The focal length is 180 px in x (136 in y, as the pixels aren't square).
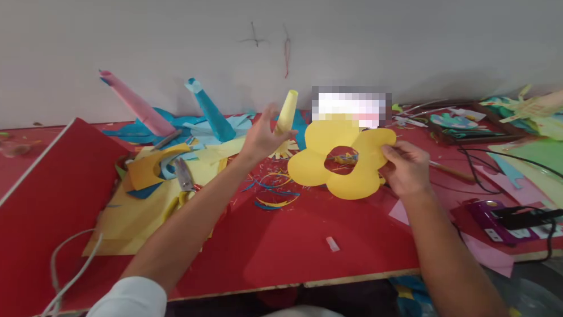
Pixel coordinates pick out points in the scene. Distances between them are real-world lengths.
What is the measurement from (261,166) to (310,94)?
0.321 meters

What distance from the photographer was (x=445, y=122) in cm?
54.9

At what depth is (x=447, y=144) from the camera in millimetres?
510

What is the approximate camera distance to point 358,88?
52.4 centimetres

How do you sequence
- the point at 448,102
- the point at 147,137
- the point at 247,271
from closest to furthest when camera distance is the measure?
1. the point at 247,271
2. the point at 147,137
3. the point at 448,102

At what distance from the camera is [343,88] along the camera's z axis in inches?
20.65

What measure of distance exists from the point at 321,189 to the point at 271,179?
116mm

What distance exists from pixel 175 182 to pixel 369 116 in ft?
1.829

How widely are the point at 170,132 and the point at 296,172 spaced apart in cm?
39.9

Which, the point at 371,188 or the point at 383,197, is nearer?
the point at 371,188

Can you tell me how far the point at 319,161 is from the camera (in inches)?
13.08

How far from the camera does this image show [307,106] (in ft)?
1.850

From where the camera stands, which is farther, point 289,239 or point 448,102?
point 448,102

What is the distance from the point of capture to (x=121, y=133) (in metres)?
0.501

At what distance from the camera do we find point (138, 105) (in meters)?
0.407

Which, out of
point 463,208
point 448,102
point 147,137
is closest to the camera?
point 463,208

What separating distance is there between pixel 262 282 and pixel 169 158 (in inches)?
15.96

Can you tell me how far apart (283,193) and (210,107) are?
0.300 meters

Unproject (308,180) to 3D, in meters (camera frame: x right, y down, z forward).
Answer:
(0.054, 0.058, 0.350)

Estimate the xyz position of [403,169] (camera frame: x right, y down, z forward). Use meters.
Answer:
(0.207, 0.025, 0.304)

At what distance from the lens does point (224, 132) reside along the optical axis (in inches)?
19.02

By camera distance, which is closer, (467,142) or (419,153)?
(419,153)

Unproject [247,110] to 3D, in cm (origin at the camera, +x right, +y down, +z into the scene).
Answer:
(-10.3, -19.3, 56.3)
